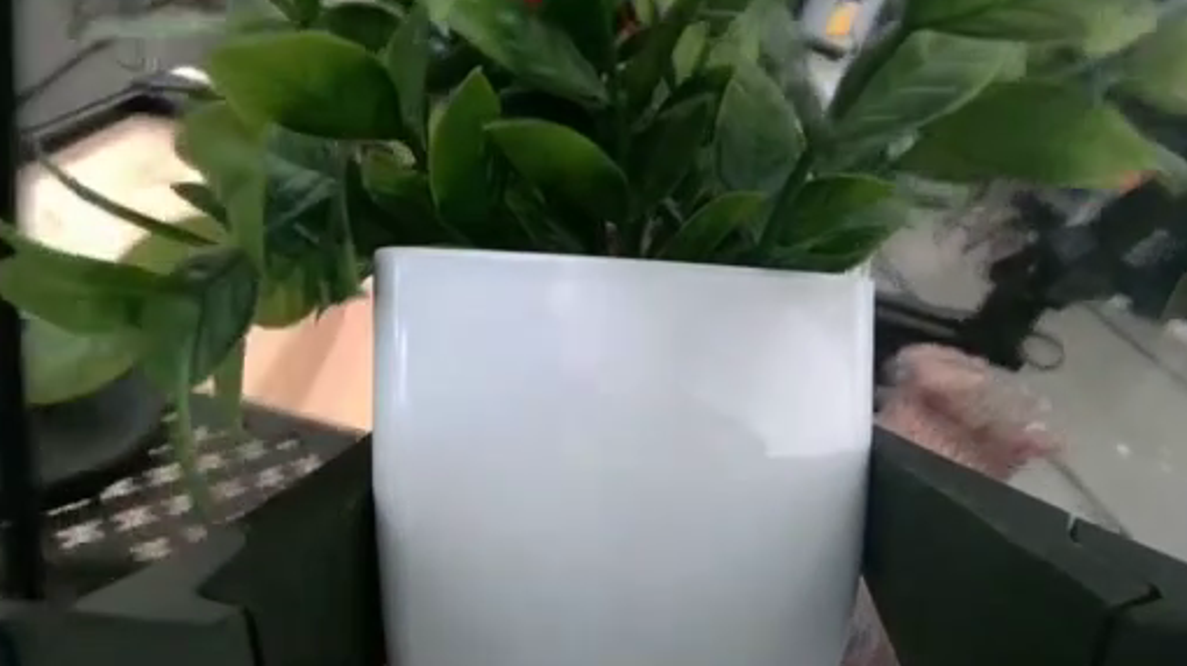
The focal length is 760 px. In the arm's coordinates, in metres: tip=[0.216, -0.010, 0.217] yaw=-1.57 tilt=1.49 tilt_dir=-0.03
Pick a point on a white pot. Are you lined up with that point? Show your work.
White pot: pixel (620, 494)
Where the gripper would land if it went straight down: (636, 467)
Offset right in the picture ≈ -0.009 m
Offset up in the picture ≈ -0.028 m
Picture right, in the arm's axes = (cos(yaw), sin(yaw)) = (cos(-1.57), sin(-1.57)) = (0.001, -1.000)
Picture up, in the arm's axes = (-sin(yaw), cos(yaw)) = (1.000, 0.001)
Move = offset right × picture right + offset up × picture up = -0.009 × (0.001, -1.000) + (-0.028) × (1.000, 0.001) = (-0.028, 0.009) m
New position = tip + move = (0.216, -0.010) + (-0.028, 0.009) = (0.188, -0.001) m
Distance to move = √((-0.028)² + 0.009²) = 0.029 m
Lined up (within 0.02 m)? 0.029 ≥ 0.02, so no
